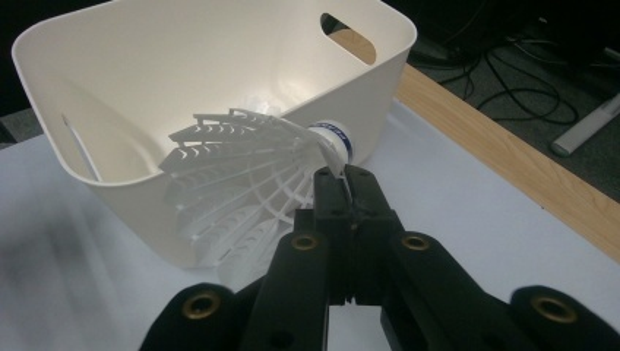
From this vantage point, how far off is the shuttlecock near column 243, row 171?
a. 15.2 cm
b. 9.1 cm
a
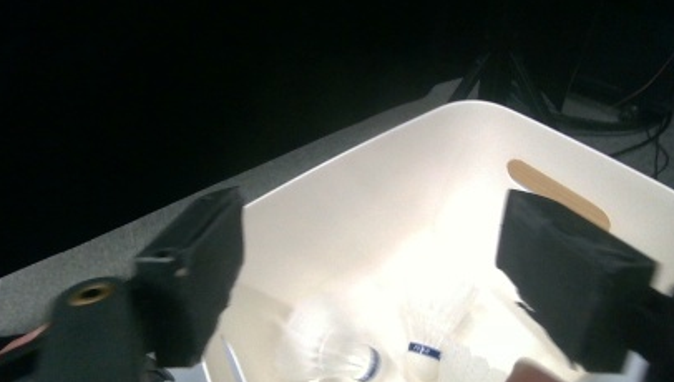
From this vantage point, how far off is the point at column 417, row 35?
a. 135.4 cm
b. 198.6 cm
a
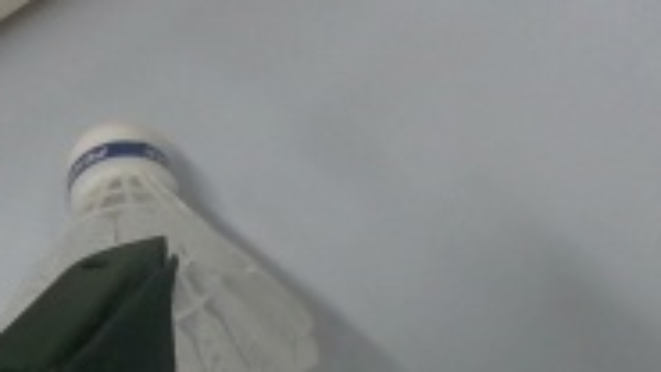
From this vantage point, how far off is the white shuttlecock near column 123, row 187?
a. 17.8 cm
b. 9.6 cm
a
